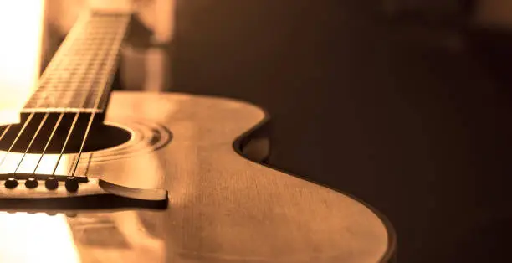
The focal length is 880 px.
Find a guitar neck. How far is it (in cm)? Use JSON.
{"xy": [82, 66], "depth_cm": 147.5}
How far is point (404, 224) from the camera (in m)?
1.785
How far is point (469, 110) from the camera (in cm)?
172.8
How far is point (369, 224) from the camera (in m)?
1.034
